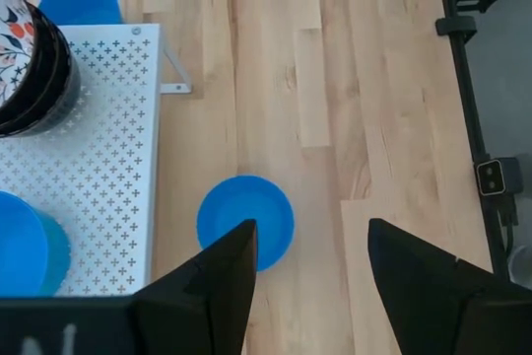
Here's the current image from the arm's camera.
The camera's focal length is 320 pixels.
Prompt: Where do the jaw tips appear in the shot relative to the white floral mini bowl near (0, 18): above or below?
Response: below

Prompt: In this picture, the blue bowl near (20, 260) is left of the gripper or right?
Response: left

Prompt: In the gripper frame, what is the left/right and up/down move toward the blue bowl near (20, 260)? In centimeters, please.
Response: left by 26.0 / down by 11.6

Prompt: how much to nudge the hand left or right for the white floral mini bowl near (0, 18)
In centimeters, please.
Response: left by 25.9

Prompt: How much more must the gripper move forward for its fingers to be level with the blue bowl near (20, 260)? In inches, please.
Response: 6.1

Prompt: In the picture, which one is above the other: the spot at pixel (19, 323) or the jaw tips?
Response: the jaw tips

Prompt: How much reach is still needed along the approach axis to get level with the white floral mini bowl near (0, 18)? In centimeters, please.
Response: 20.9

